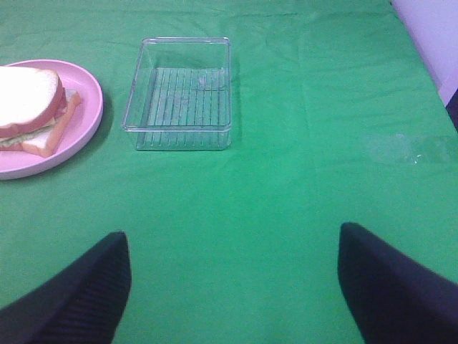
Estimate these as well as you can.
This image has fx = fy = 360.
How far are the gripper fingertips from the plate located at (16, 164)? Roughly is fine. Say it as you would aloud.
Forty centimetres.
